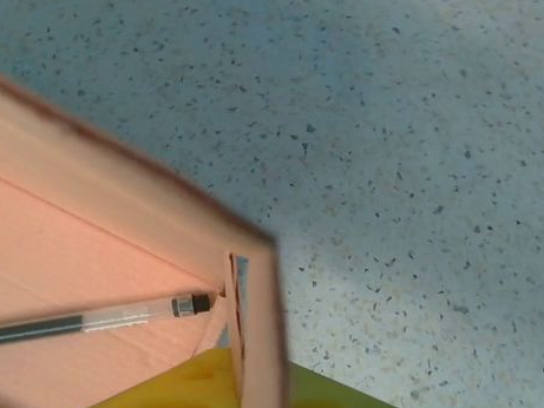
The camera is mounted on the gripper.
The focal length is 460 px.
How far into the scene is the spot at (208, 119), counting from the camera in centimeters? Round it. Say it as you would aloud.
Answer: Twenty-two centimetres.
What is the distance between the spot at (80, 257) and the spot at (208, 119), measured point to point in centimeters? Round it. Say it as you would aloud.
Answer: Nine centimetres.
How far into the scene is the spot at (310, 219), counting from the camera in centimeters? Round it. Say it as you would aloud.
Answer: Twenty-two centimetres.
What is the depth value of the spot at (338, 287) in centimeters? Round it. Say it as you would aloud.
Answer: Twenty-one centimetres.
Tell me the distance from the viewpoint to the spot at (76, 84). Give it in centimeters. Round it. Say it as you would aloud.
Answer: Twenty-one centimetres.
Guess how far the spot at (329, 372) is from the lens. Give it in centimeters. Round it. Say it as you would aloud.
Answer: Twenty-one centimetres.
